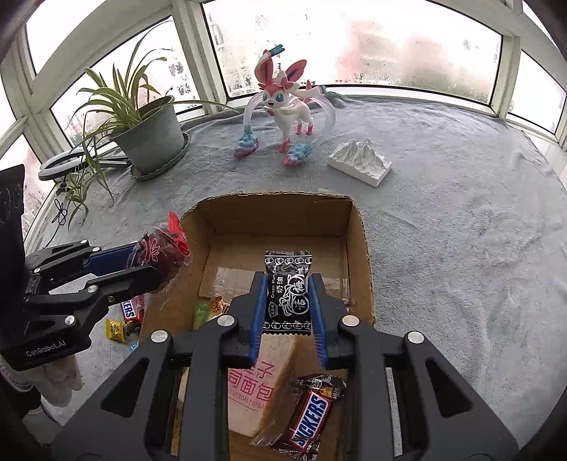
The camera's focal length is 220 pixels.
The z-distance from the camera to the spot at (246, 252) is 23.7 centimetres.
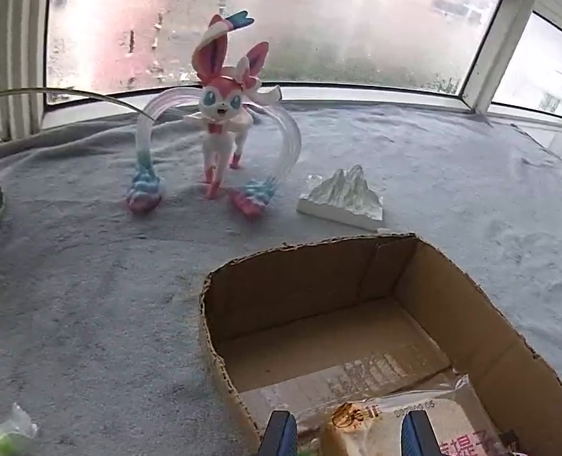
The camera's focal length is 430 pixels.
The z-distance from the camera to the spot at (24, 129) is 43.3 centimetres.
